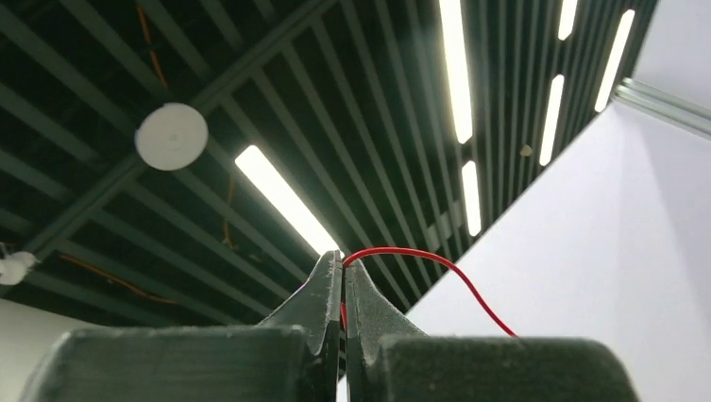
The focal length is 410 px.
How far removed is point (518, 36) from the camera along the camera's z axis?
97.66 inches

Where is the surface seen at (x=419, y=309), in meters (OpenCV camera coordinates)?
(0.107, 0.182, 0.682)

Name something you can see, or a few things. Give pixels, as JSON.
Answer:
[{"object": "thin red wire", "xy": [431, 255]}]

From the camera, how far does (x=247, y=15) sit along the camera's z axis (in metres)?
1.399

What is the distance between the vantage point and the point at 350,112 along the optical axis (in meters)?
1.898

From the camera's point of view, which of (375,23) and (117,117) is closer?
(117,117)

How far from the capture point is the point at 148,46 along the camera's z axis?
4.105 ft

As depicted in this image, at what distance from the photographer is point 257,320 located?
2.399 m

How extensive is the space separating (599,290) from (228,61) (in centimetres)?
125.6

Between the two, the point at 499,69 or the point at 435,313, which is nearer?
the point at 435,313

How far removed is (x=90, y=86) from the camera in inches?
45.18

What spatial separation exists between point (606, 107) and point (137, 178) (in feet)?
4.508

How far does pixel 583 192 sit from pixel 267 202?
142.1cm

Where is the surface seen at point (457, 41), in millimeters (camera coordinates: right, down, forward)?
(528, -825, 2144)

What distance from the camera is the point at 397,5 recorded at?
69.62 inches

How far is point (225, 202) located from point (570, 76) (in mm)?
2927

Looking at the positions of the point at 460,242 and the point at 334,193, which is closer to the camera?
the point at 334,193

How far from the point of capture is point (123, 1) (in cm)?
115.2
